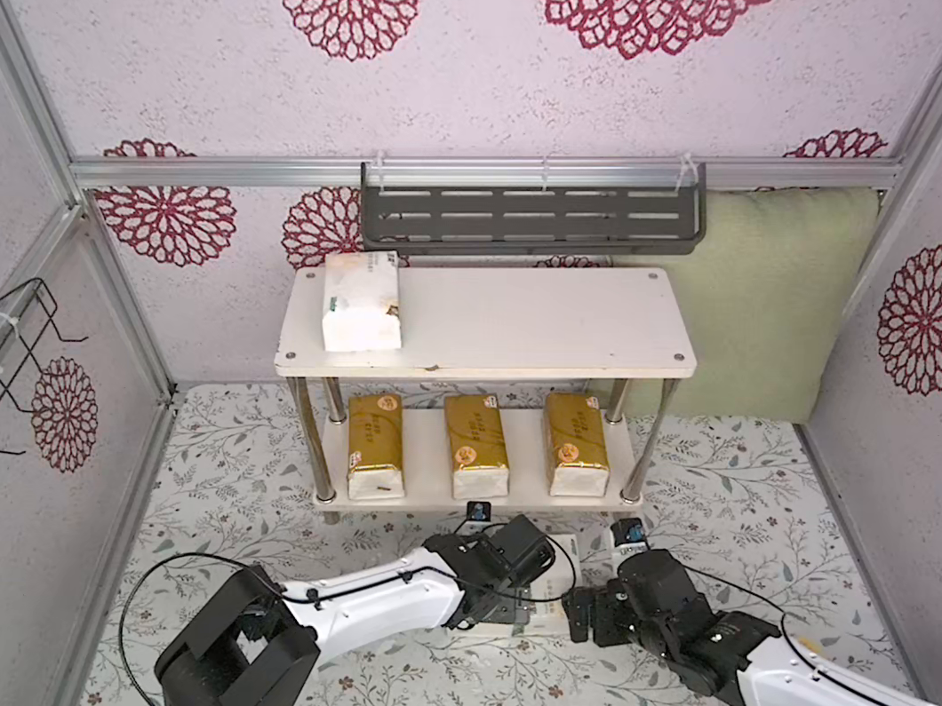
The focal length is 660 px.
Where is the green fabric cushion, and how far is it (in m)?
(762, 295), 0.991 m
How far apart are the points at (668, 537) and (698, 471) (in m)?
0.157
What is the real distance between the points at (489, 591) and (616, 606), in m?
0.220
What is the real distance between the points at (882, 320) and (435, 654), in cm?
86.1
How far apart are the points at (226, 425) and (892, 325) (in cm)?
110.6
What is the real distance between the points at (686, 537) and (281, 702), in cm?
74.4
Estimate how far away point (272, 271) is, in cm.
110.0
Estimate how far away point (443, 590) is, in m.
0.597
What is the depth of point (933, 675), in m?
0.929
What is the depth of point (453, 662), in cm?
90.5
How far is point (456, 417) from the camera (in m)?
1.020
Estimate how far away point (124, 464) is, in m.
1.167
